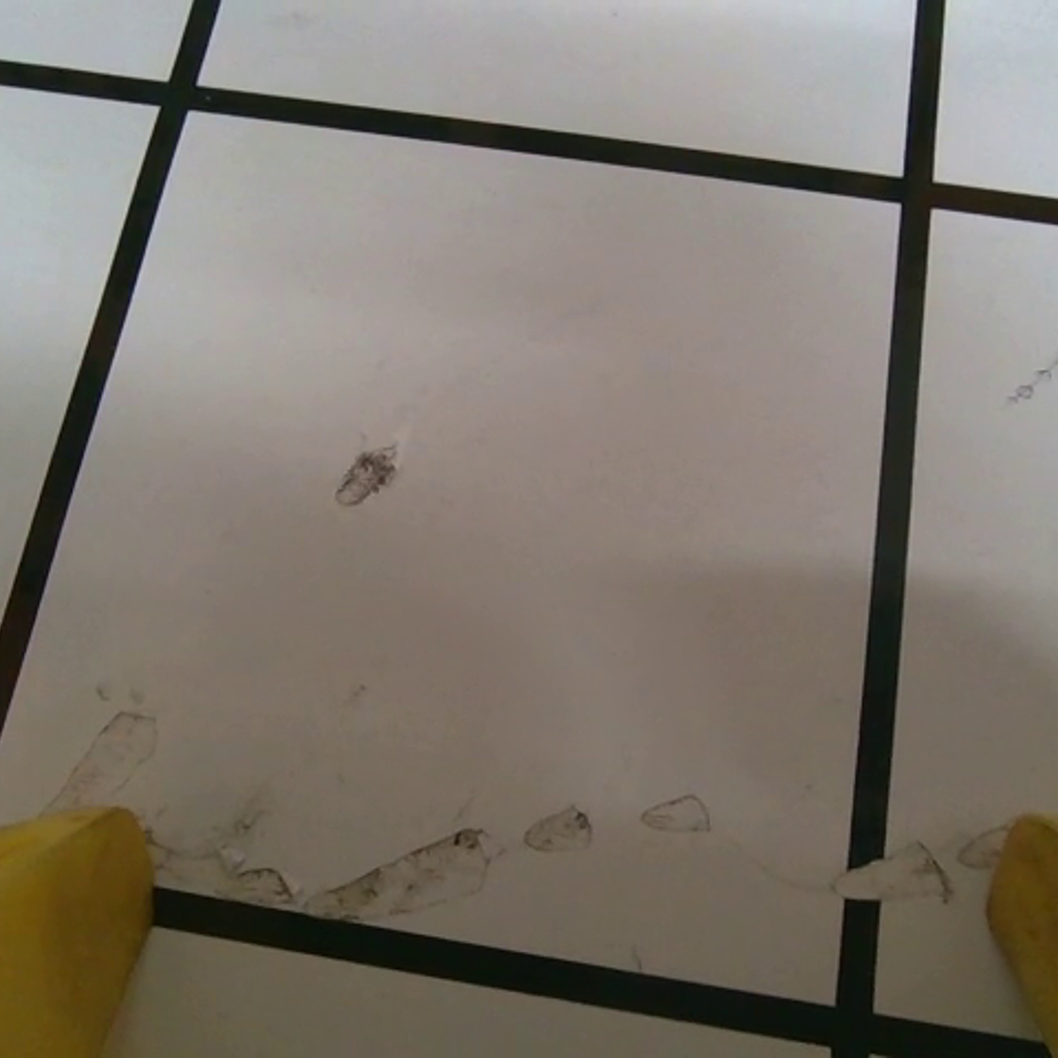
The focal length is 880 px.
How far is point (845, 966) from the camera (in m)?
0.092
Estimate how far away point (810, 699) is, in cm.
9.8
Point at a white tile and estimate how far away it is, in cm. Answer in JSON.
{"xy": [776, 78], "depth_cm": 11.7}
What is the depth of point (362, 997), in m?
0.092
